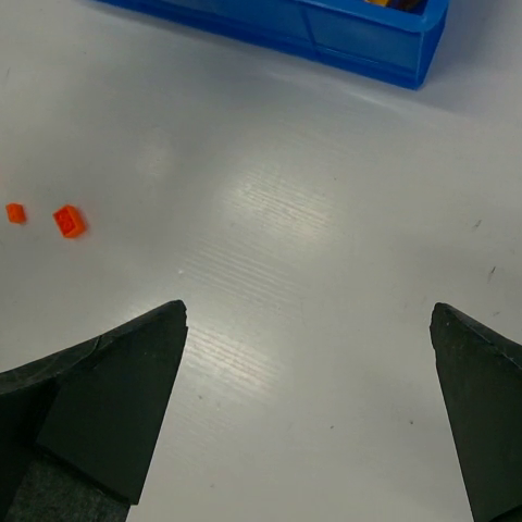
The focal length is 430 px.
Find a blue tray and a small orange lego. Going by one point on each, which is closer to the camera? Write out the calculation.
Blue tray: pixel (384, 44), depth ≈ 28.4 cm
Small orange lego: pixel (70, 222), depth ≈ 35.9 cm
Compare the depths: 28.4 < 35.9
Answer: blue tray
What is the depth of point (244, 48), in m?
0.355
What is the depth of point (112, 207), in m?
0.364
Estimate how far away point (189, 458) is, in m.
0.336
